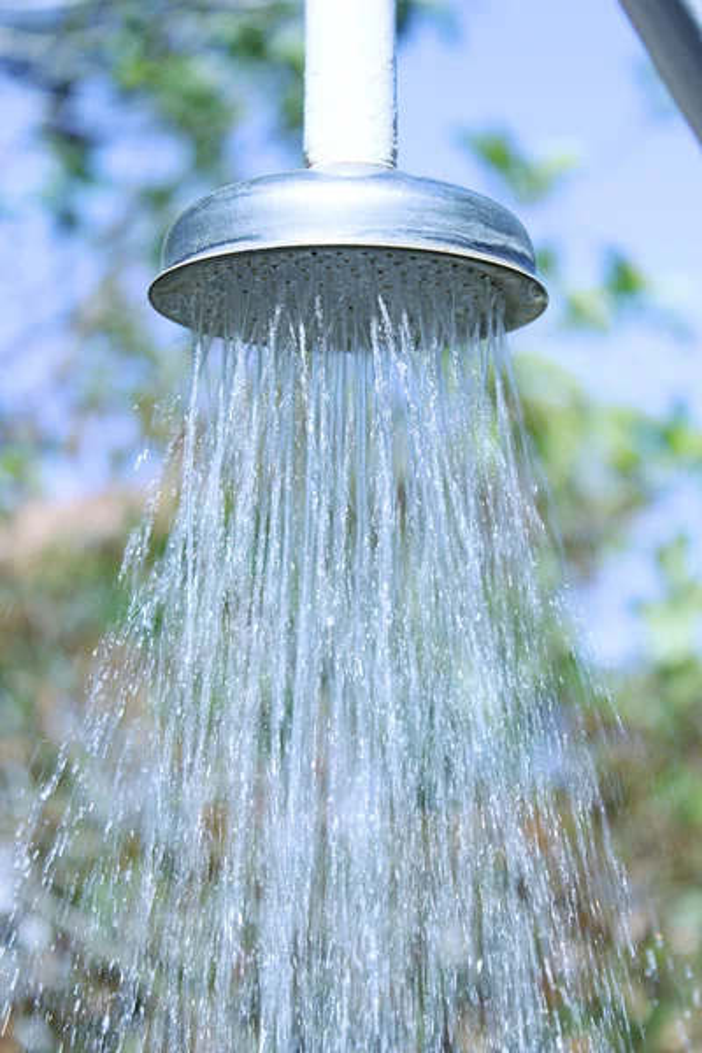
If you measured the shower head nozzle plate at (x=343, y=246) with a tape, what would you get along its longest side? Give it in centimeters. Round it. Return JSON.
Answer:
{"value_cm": 14}
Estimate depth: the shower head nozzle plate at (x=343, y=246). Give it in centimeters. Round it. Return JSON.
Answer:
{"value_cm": 80}
